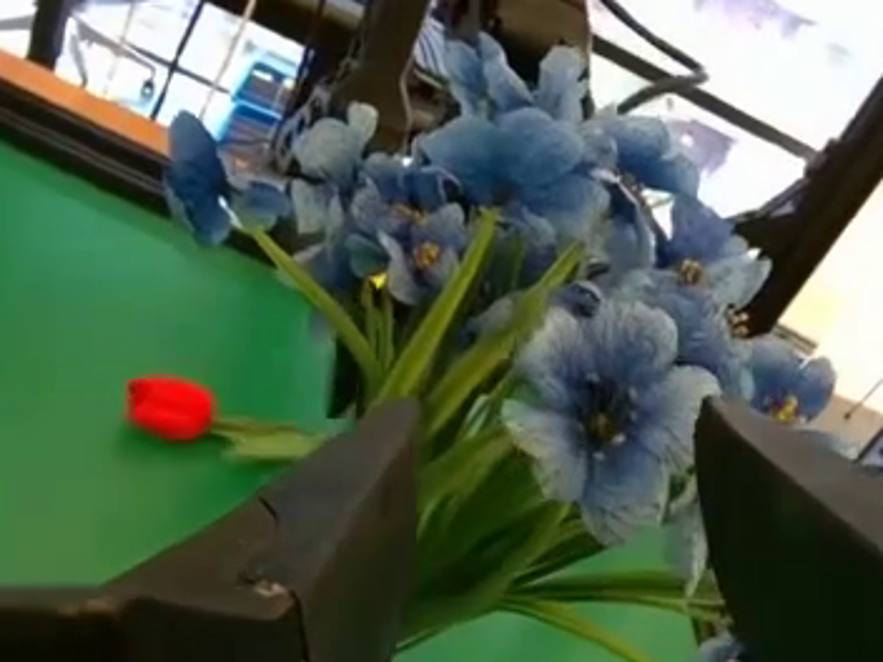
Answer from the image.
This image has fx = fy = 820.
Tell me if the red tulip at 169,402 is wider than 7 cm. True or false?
False
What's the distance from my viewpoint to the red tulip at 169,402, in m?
0.483
